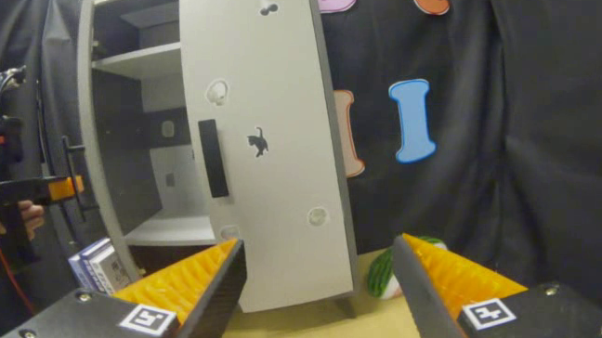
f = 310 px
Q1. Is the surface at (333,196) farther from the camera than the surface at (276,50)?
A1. yep

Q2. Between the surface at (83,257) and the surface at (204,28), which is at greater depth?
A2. the surface at (83,257)

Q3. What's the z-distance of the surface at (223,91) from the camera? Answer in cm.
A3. 50.4 cm

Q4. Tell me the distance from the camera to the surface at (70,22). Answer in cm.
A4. 70.1 cm

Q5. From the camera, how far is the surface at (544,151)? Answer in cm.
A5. 85.0 cm

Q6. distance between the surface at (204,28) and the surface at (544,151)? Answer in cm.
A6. 119.1 cm

